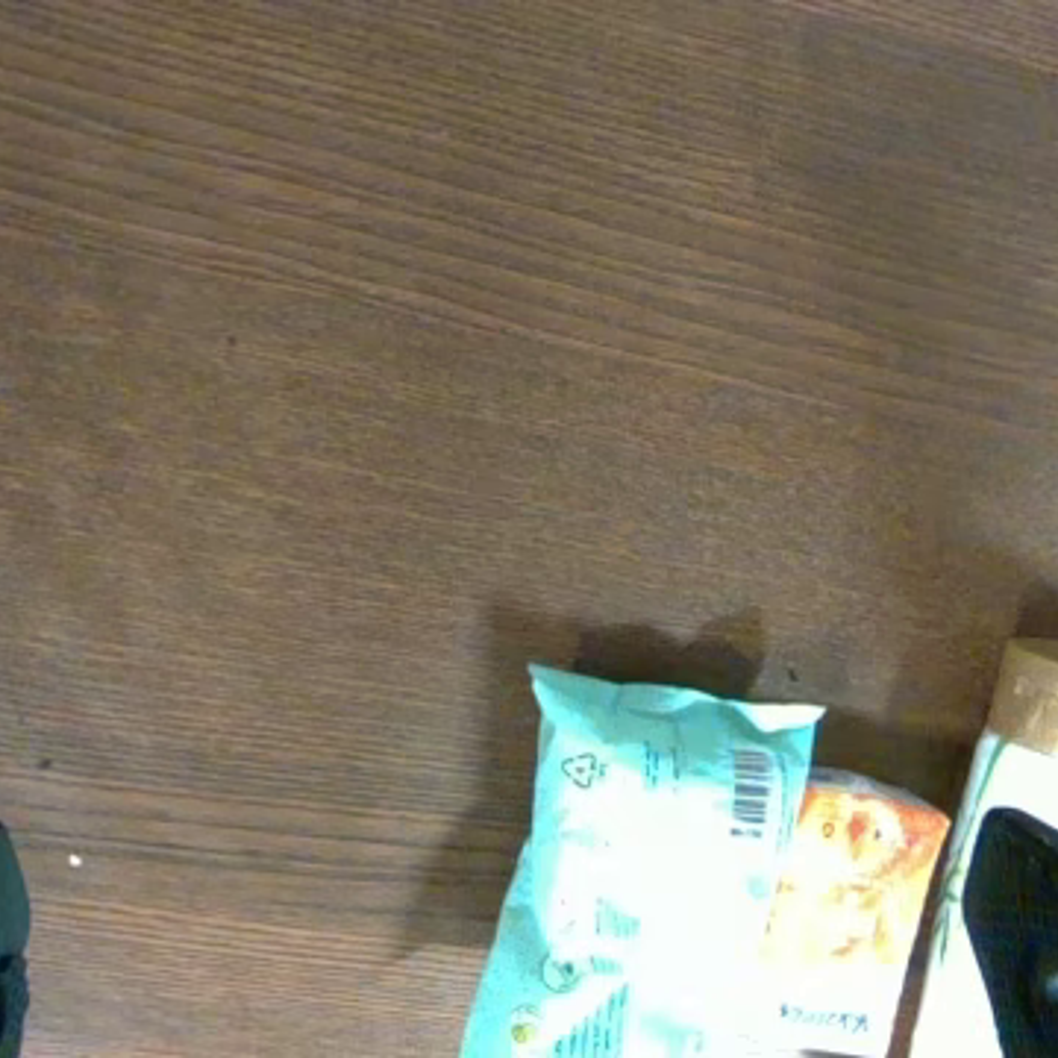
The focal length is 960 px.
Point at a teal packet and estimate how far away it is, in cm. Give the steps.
Pixel: (621, 974)
Opposite edges: (521, 861), (767, 903)
Span in pixels = √((767 - 521)² + (903 - 861)²) = 250 px
Real span ≈ 6.6 cm
Depth = focal length · real span / span in pixels = 960 · 6.6 / 250 = 25.3 cm
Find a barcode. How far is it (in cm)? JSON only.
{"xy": [750, 803], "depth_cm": 24.9}
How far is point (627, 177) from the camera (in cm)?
26.5
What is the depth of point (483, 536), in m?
0.27
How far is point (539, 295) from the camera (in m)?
0.27
